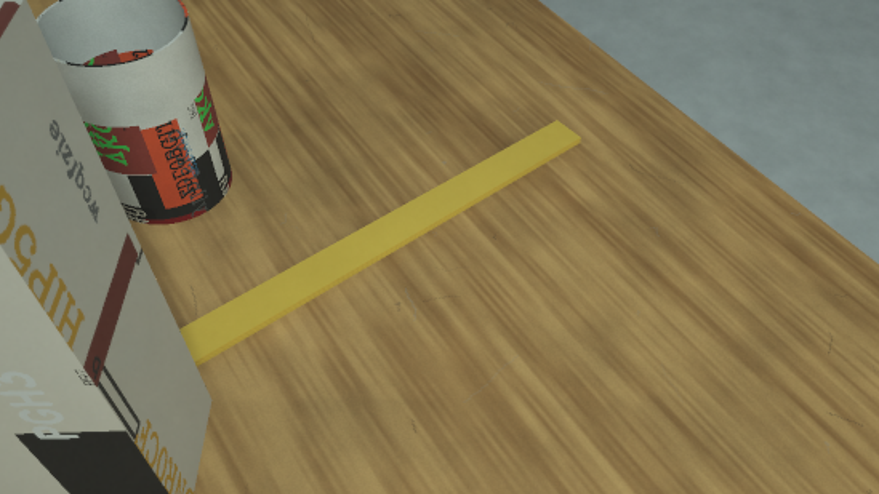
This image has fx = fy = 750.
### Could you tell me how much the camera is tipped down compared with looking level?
48°

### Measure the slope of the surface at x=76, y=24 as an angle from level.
90°

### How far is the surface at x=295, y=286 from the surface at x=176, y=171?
0.073 m

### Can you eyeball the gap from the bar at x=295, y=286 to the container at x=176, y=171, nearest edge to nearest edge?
0.056 m

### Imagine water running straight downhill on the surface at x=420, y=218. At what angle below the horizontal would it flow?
1°

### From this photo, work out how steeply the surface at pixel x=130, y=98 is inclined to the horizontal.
90°

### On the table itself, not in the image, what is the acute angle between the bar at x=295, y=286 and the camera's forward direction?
51°

